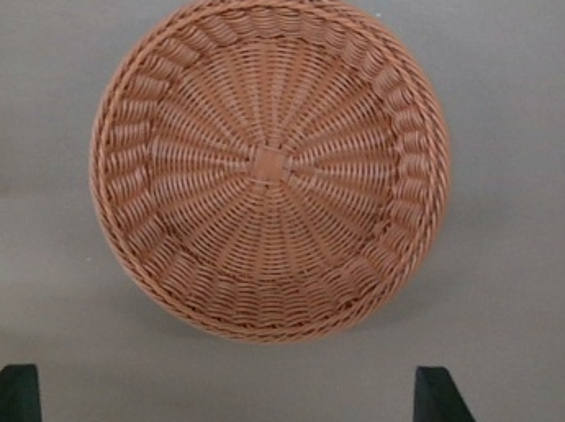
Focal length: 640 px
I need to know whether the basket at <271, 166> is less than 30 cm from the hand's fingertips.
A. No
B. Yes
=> A. No
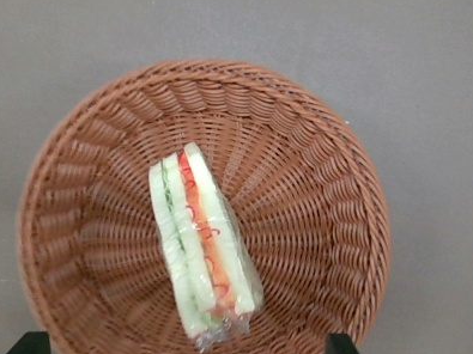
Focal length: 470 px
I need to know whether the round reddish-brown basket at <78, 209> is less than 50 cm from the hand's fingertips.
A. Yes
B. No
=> A. Yes
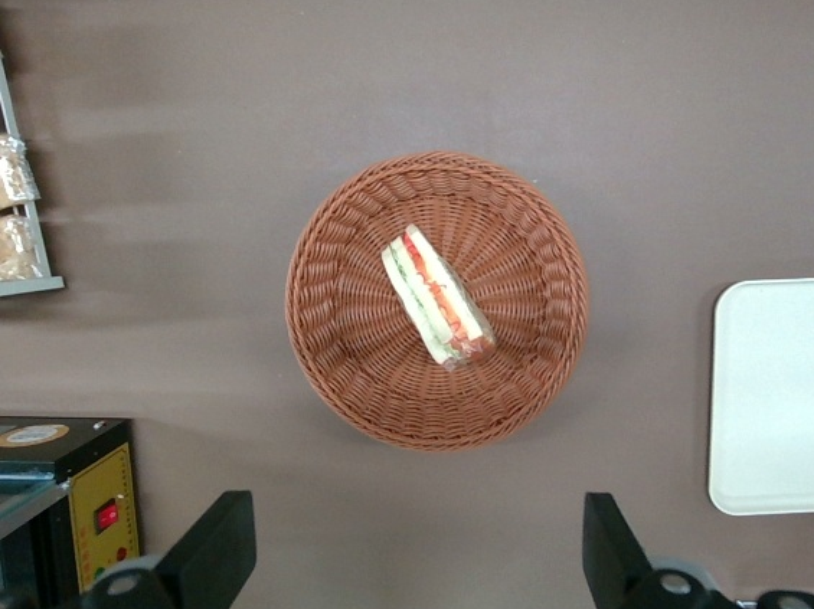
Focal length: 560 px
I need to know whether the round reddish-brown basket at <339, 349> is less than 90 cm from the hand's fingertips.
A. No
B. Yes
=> B. Yes
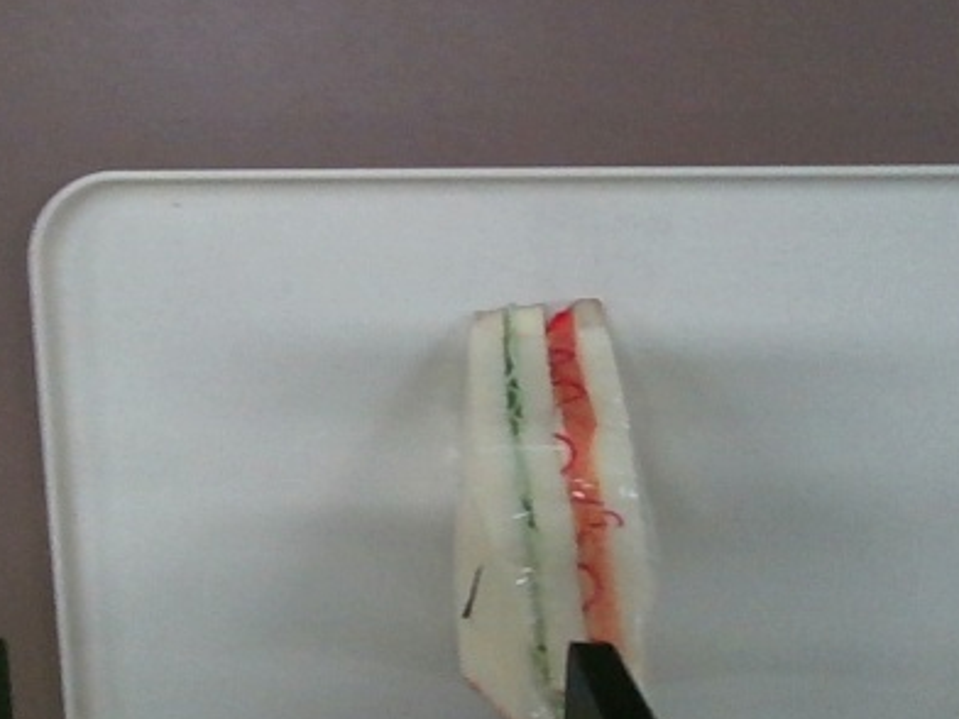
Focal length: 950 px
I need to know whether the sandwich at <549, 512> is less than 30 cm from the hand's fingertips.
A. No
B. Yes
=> B. Yes
